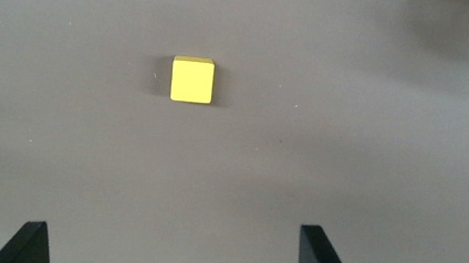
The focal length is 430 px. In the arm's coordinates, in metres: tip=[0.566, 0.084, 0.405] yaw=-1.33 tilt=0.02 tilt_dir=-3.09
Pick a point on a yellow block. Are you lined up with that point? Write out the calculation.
Yellow block: pixel (193, 73)
Where the gripper would land: (195, 90)
Offset right in the image ≈ -0.003 m
Offset up in the image ≈ 0.020 m
Image right, in the arm's axes = (cos(yaw), sin(yaw)) = (cos(-1.33), sin(-1.33)) = (0.238, -0.971)
Image up, in the arm's axes = (-sin(yaw), cos(yaw)) = (0.971, 0.238)
Move = offset right · image right + offset up · image up = -0.003 · (0.238, -0.971) + 0.020 · (0.971, 0.238) = (0.019, 0.008) m
Target = tip + move = (0.566, 0.084) + (0.019, 0.008) = (0.585, 0.092) m
Length of the move = √(0.019² + 0.008²) = 0.021 m
Lined up (within 0.02 m)? 0.021 ≥ 0.02, so no
